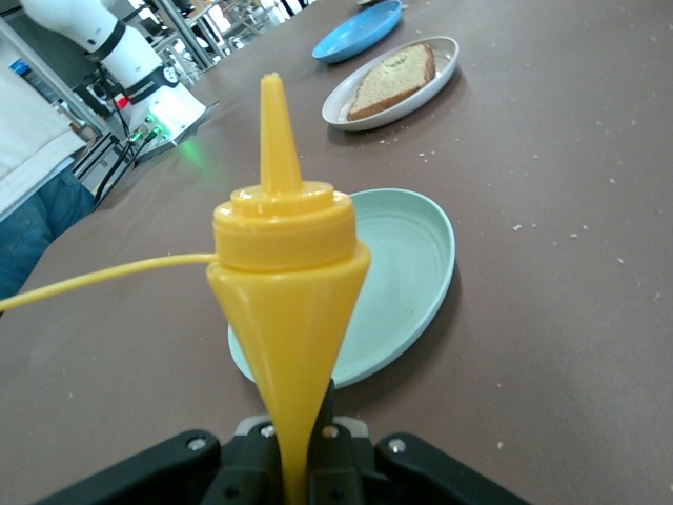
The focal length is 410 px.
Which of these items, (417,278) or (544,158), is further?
(544,158)

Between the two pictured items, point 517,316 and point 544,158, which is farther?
point 544,158

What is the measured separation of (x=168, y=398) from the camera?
36.0 cm

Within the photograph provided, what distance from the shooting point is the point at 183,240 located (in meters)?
0.58

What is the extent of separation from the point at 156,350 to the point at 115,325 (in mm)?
124

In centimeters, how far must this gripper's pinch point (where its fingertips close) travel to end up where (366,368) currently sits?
8.7

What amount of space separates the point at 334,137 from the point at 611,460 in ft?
1.57

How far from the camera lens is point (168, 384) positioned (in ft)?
1.22

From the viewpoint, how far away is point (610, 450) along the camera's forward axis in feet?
0.59

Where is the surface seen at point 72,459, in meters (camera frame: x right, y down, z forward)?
(-0.245, 0.188, 0.369)

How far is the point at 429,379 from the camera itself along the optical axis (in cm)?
24.8

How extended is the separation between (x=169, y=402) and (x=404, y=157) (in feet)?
1.09

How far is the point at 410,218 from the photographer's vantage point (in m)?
0.34

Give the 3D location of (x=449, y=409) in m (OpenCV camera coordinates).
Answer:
(0.063, 0.088, 0.230)

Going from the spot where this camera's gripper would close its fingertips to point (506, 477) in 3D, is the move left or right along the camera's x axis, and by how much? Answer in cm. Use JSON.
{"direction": "right", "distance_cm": 9.1}

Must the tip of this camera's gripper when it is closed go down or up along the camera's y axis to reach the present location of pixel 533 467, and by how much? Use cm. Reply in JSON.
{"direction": "down", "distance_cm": 4.1}

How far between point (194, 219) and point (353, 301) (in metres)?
0.55

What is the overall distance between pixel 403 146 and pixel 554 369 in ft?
1.00

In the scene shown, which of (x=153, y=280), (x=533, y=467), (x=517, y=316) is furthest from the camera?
(x=153, y=280)

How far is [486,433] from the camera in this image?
211 millimetres

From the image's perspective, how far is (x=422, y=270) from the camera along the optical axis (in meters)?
0.30

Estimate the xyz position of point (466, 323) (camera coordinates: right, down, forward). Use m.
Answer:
(0.082, 0.045, 0.262)

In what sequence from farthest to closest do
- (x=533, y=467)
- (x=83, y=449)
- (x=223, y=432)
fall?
(x=83, y=449), (x=223, y=432), (x=533, y=467)

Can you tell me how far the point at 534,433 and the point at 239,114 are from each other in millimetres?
872

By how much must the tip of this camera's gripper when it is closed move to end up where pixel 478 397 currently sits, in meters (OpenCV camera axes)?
(0.089, 0.020, 0.062)

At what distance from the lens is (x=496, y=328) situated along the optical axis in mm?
249

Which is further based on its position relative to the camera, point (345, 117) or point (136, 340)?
point (345, 117)
